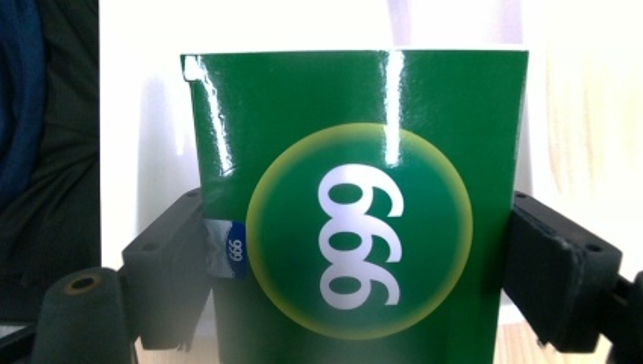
| the spot at pixel (38, 114) distance from viewpoint | 312 mm |
| viewer distance to the spot at pixel (528, 231) | 73 mm |
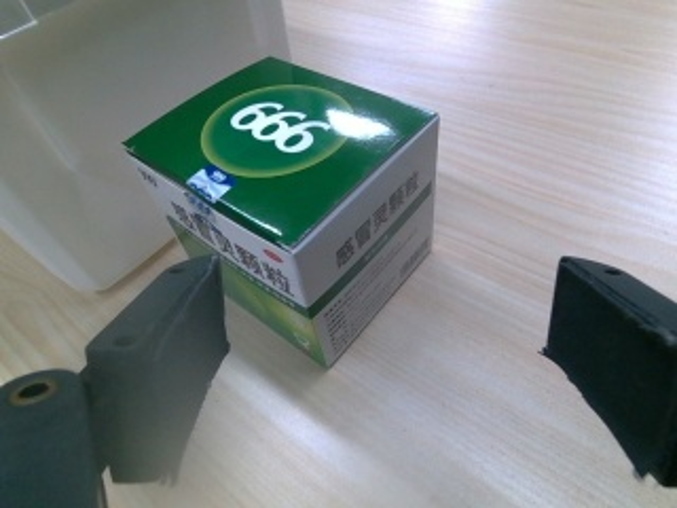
| the box near (305, 180) distance from viewpoint | 141 mm |
| viewer distance to the bin wall near (79, 159) | 176 mm |
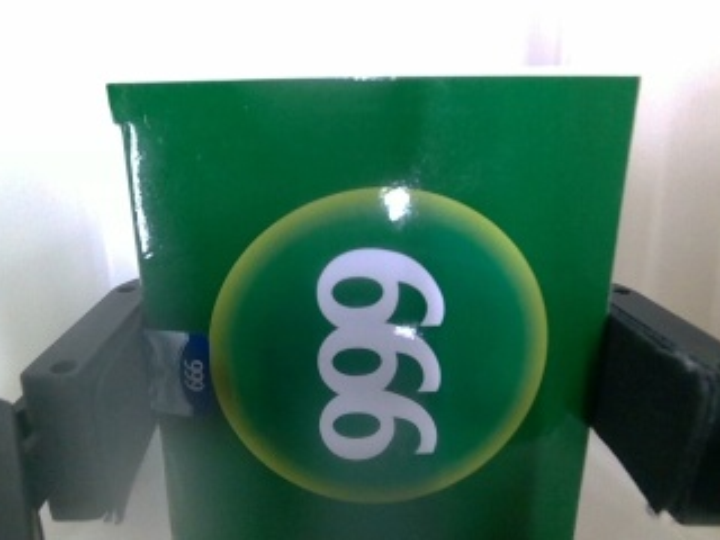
| the green box near (374, 293) distance from viewpoint | 73 mm |
| viewer distance to the spot at pixel (430, 239) | 71 mm |
